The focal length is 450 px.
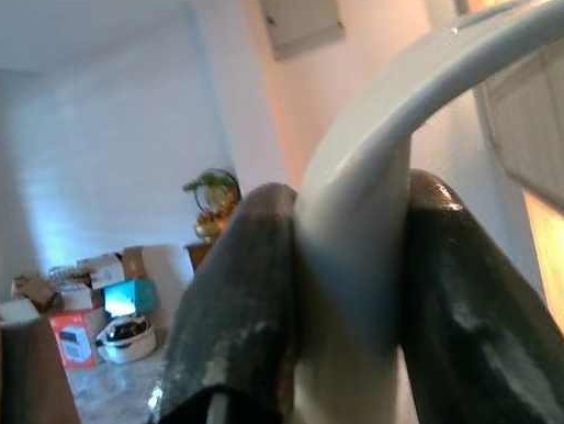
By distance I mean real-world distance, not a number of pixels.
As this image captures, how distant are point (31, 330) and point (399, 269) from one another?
42.43 inches

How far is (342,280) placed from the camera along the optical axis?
0.071 m

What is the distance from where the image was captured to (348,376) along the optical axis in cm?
7.9

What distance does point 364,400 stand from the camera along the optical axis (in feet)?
0.267

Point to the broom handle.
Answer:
(394, 106)

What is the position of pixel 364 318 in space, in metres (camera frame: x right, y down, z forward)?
(0.014, 0.018, 0.074)

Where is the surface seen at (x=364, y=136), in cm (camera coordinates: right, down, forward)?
(1.2, -1.1, 6.3)

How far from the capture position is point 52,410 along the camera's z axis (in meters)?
0.942

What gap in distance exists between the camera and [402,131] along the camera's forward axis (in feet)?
0.200

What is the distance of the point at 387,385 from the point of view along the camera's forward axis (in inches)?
3.18

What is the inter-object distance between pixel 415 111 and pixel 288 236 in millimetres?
27

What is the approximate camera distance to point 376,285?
0.235 feet

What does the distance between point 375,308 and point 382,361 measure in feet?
0.039

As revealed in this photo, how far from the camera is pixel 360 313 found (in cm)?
7.4
